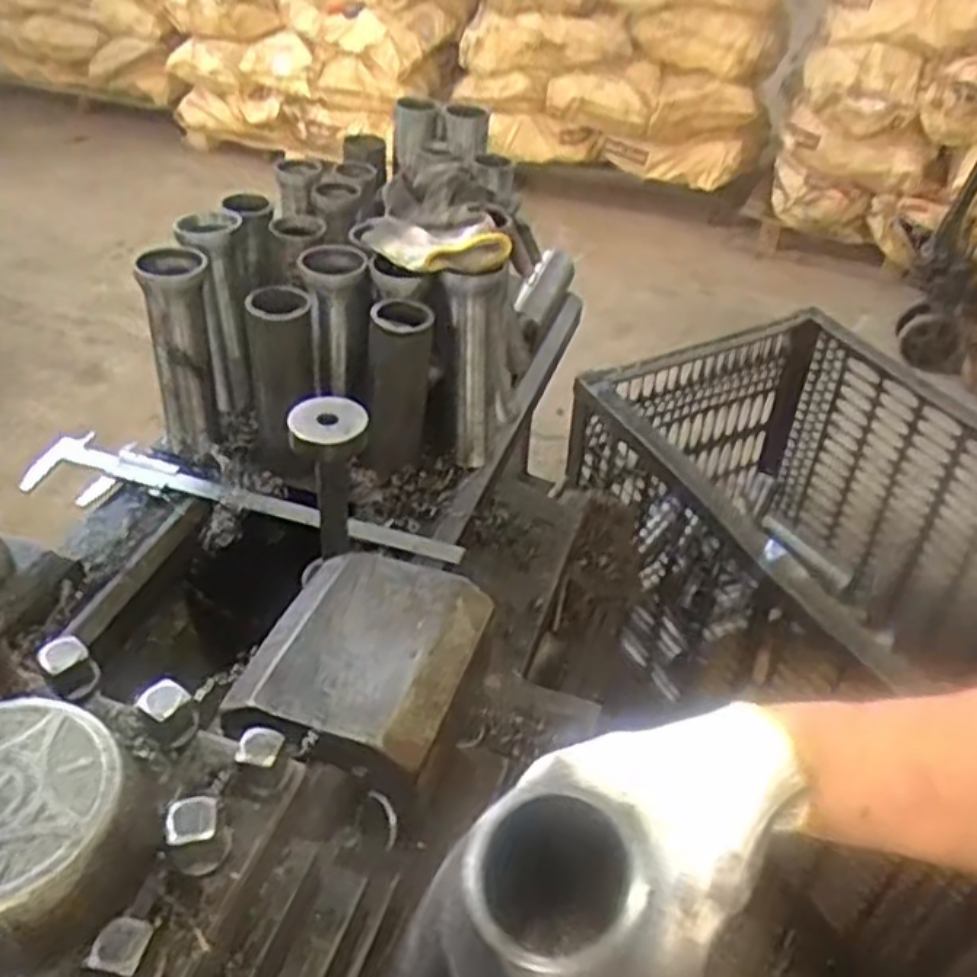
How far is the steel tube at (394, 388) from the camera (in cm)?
78.6
